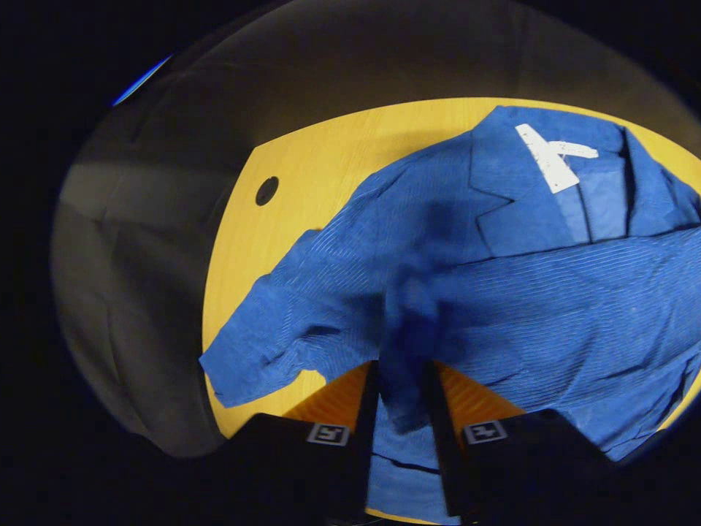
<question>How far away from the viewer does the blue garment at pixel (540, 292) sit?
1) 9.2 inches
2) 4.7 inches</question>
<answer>2</answer>
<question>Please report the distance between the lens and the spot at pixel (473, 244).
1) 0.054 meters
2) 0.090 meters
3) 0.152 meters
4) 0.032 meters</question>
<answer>3</answer>
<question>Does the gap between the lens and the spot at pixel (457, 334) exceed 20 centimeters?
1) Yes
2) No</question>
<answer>2</answer>
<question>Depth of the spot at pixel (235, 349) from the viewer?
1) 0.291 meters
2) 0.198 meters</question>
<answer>1</answer>
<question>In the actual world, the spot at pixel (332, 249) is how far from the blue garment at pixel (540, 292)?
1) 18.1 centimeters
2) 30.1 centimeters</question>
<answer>1</answer>
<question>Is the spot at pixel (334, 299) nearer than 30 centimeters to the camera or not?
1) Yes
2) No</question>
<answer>1</answer>
